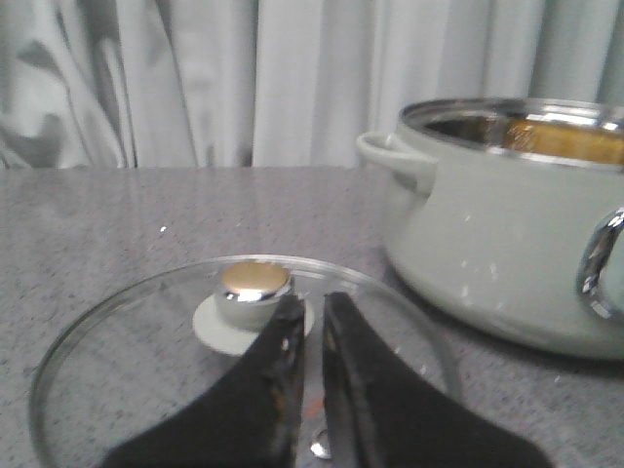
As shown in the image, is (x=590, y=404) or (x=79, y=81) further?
(x=79, y=81)

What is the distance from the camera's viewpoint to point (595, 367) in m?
0.313

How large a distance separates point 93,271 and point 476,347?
0.986 feet

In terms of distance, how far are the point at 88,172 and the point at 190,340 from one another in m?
0.392

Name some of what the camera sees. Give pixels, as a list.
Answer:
- glass lid [118, 341]

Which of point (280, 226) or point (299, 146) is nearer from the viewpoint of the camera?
point (280, 226)

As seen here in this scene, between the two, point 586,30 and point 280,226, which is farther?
point 586,30

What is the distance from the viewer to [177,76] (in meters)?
0.630

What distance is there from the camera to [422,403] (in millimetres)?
67

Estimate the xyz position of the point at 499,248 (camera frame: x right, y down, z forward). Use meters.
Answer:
(0.109, 0.020, 0.282)

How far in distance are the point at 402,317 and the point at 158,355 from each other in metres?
0.169

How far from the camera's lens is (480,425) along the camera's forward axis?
0.060 meters

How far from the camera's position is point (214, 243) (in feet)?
1.482

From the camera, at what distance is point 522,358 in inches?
12.50

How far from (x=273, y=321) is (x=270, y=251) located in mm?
348

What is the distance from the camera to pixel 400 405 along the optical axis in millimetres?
66

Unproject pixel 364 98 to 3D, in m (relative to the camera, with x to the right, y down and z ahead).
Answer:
(0.073, -0.163, 0.678)

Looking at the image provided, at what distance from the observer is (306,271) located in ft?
1.345
